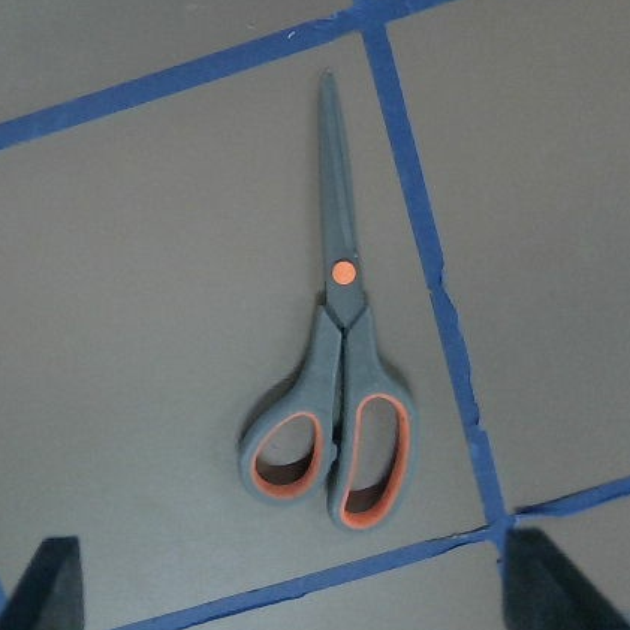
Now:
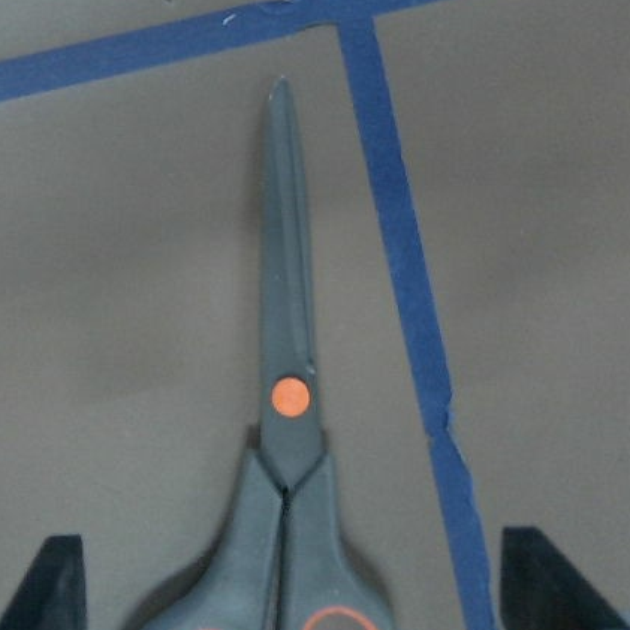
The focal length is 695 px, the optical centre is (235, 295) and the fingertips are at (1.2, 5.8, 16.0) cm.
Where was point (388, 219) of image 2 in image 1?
[399, 156]
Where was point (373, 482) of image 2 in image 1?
[396, 320]
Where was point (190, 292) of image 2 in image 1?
[275, 212]
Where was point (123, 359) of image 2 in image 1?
[235, 257]
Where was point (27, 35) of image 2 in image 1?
[161, 56]
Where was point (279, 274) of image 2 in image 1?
[332, 198]
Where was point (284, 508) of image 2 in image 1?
[343, 339]
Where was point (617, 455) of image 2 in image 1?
[549, 293]
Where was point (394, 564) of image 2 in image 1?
[411, 367]
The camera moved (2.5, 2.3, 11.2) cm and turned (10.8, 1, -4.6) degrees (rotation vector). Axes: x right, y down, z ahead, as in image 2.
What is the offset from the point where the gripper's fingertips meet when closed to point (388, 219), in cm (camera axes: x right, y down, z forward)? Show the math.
In image 1: (399, 156)
Lens distortion: small
Corrected for the turn = (399, 156) rotated by (-10.8, -1, 4.6) degrees = (389, 302)
Disparity in y = 302 - 219 = 83 px
Pixels from centre = 302 - 295 = 7 px
Depth = (focal length · move down - pixels from centre · move ahead) / disparity = (695 · 2.3 - 7 · 11.2) / 83 = (1598.5 - 78.4) / 83 = 1520.1 / 83 = 18.3 cm
Right of the camera = (x - centre x) · depth / focal length = (388 - 235) · 18.3 / 695 = 4.0 cm
Down from the camera = (y - centre y) · depth / focal length = (219 - 295) · 18.3 / 695 = -2.0 cm
From the fingertips = (right, down, depth) - fingertips = (4.0, -2.0, 18.3) - (1.2, 5.8, 16.0) = (2.8, -7.8, 2.3) cm
Between the fingers? no
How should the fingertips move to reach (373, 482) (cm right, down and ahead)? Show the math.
In image 1: (396, 320)
Lens distortion: small
Corrected for the turn = (396, 320) rotated by (-10.8, -1, 4.6) degrees = (379, 466)
Disparity in y = 466 - 482 = -16 px
Pixels from centre = 466 - 295 = 171 px
Depth = (focal length · move down - pixels from centre · move ahead) / disparity = (695 · 2.3 - 171 · 11.2) / (-16) = (1598.5 - 1915.2) / (-16) = -316.7 / (-16) = 19.8 cm
Right of the camera = (x - centre x) · depth / focal length = (373 - 235) · 19.8 / 695 = 3.9 cm
Down from the camera = (y - centre y) · depth / focal length = (482 - 295) · 19.8 / 695 = 5.3 cm
From the fingertips = (right, down, depth) - fingertips = (3.9, 5.3, 19.8) - (1.2, 5.8, 16.0) = (2.7, -0.5, 3.8) cm
Between the fingers? no
